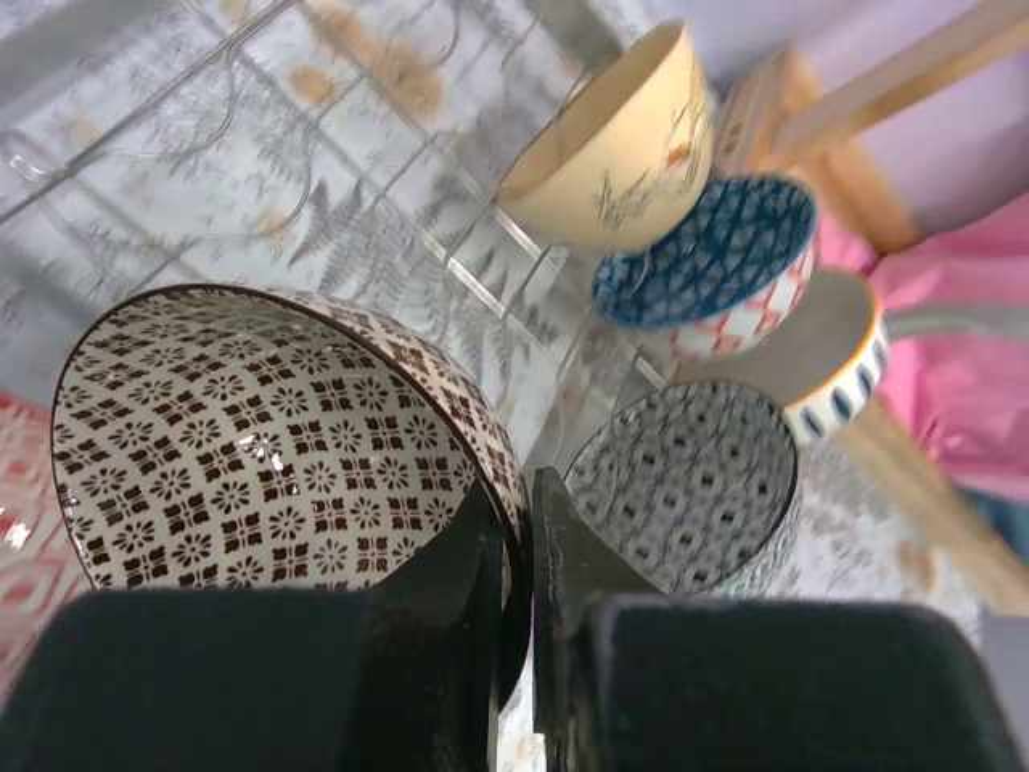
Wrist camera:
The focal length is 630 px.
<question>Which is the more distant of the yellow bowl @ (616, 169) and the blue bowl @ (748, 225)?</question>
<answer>It's the blue bowl.</answer>
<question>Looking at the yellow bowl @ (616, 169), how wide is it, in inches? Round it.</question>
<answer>roughly 3 inches</answer>
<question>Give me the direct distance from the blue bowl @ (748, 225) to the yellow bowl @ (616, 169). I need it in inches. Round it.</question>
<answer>About 5 inches apart.</answer>
